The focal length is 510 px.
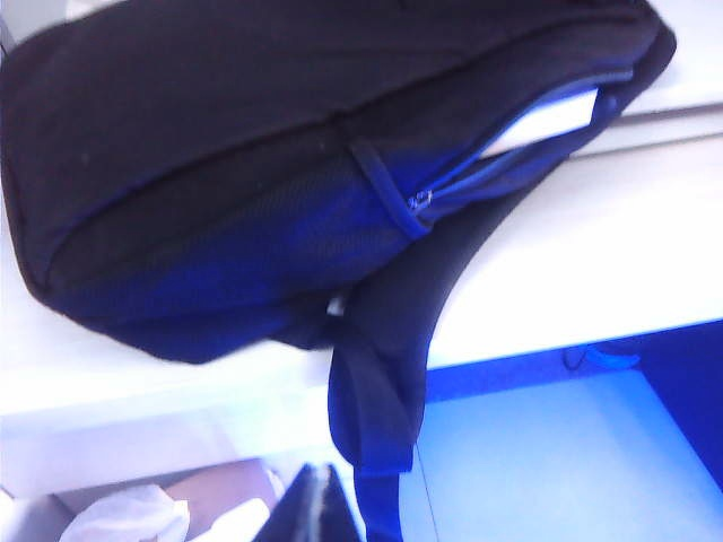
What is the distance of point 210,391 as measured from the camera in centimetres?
28.2

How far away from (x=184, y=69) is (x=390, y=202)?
14.6 cm

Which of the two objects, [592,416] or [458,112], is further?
[592,416]

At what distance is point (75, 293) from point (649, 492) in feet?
3.36

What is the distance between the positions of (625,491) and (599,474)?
5.0 centimetres

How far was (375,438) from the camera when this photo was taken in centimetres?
24.9

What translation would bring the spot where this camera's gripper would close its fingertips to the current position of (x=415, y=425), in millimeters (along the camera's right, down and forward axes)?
(32, 40, 165)

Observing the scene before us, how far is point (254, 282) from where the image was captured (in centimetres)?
26.6

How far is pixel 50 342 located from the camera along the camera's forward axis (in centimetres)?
29.7

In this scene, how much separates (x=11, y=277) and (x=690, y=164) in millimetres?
495

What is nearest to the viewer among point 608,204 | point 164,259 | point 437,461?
point 164,259

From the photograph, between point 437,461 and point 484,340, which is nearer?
point 484,340

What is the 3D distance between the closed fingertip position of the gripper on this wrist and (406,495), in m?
0.97

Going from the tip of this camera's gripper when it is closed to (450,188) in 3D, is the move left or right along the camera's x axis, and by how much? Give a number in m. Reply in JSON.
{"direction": "right", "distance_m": 0.052}

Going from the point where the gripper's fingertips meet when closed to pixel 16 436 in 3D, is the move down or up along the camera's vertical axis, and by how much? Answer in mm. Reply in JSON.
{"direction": "down", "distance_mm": 50}

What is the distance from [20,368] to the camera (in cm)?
28.6

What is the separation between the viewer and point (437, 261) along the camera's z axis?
0.968 ft

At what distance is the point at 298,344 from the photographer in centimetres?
29.4

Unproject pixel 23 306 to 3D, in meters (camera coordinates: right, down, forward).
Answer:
(-0.216, 0.021, 0.320)

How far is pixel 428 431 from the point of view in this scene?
1.08 meters

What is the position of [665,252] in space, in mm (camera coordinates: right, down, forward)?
(188, -13, 329)

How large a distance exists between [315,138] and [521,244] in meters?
0.16

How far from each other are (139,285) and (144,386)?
0.06m

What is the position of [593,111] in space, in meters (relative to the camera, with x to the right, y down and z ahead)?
(0.133, -0.097, 0.309)

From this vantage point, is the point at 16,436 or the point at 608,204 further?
the point at 608,204

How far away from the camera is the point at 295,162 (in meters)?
0.27

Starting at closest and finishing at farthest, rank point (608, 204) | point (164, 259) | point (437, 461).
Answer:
1. point (164, 259)
2. point (608, 204)
3. point (437, 461)
